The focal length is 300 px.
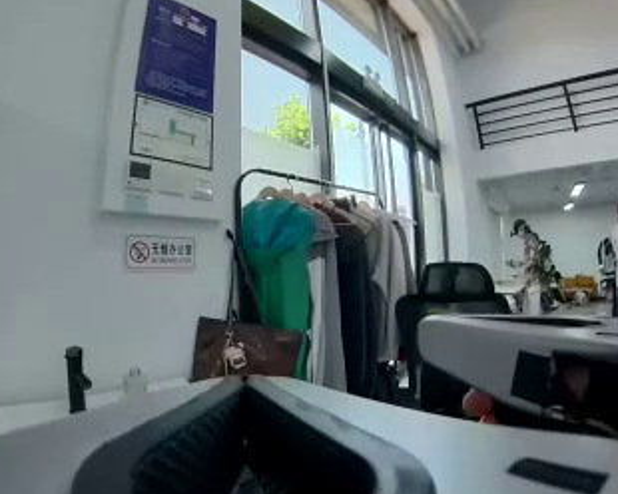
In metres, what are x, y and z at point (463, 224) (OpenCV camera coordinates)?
(2.101, -0.292, 4.024)

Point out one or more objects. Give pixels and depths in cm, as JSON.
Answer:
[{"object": "faucet", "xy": [74, 377], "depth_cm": 56.2}, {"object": "bottle", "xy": [130, 377], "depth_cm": 69.6}]

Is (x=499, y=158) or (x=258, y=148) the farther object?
(x=499, y=158)

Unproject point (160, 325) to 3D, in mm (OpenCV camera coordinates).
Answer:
(-465, 261, 869)

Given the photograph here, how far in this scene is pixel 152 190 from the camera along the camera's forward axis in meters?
0.825

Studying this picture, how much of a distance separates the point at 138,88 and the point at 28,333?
2.677ft

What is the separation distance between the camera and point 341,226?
4.078 feet

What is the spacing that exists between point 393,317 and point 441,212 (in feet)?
10.552

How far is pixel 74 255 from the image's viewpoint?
2.208 ft

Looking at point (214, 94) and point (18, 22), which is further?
point (214, 94)

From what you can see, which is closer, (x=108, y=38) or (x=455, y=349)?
(x=455, y=349)

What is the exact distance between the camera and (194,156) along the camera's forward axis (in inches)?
37.14

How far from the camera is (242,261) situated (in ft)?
3.473

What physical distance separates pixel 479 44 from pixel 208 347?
6.522 metres

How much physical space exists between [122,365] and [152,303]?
0.703 feet

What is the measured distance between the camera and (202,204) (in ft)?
3.161

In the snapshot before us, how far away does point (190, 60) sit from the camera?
93.3 centimetres

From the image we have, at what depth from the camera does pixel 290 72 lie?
1.978 meters
